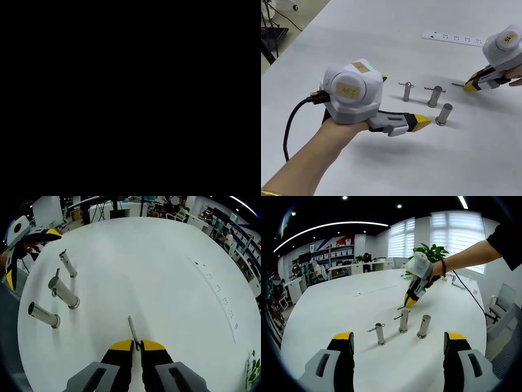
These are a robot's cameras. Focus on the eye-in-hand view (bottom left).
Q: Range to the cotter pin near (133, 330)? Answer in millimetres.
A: 126 millimetres
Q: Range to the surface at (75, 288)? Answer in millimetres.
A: 161 millimetres
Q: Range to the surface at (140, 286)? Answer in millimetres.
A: 165 millimetres
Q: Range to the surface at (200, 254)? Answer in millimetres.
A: 246 millimetres
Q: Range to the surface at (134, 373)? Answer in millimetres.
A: 94 millimetres
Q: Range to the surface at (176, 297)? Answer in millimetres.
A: 156 millimetres
